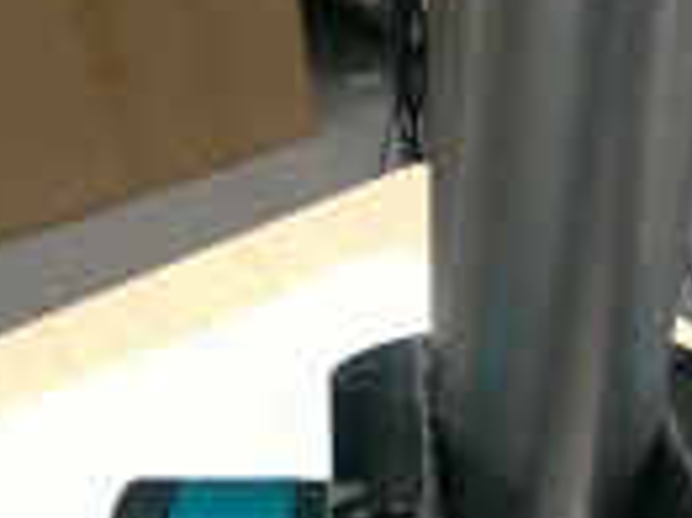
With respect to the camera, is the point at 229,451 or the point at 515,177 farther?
the point at 229,451

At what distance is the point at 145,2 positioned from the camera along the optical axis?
1.97m

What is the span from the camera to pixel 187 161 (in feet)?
6.99

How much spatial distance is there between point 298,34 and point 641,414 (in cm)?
208.6

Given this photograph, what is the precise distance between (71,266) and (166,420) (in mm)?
1391

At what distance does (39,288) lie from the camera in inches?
73.99

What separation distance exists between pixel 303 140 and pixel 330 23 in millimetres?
515

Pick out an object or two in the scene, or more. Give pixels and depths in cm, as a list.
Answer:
- handle [578,155]: 7.4 cm

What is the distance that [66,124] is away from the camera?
1.99m

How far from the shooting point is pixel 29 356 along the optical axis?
66.8 centimetres

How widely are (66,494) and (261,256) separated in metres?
0.23

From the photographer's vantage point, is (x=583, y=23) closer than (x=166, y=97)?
Yes

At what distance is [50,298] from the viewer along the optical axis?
1.86 m

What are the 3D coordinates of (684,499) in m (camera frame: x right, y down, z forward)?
(0.025, 0.018, 0.082)

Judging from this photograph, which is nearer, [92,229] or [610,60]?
[610,60]

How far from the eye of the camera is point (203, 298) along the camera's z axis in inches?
27.40

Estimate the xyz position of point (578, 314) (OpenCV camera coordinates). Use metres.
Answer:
(0.016, 0.004, 0.079)

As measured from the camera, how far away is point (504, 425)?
3.35 inches
